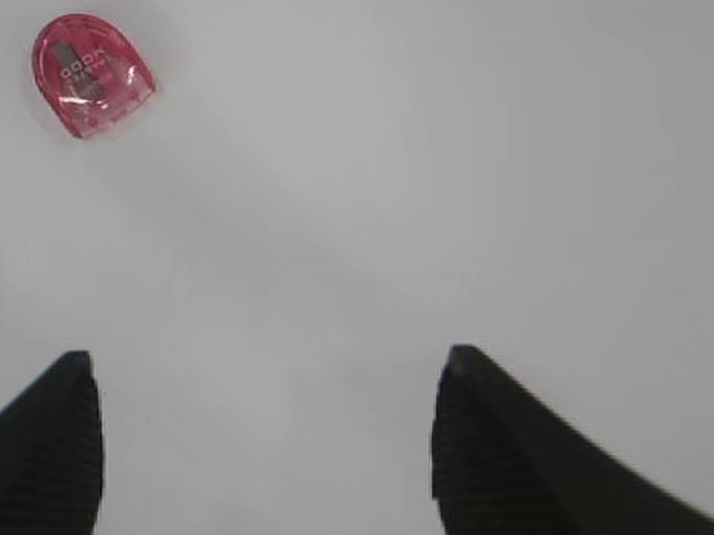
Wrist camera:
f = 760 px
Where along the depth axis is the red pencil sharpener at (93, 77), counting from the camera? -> 274 mm
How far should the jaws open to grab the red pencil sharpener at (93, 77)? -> 35 mm
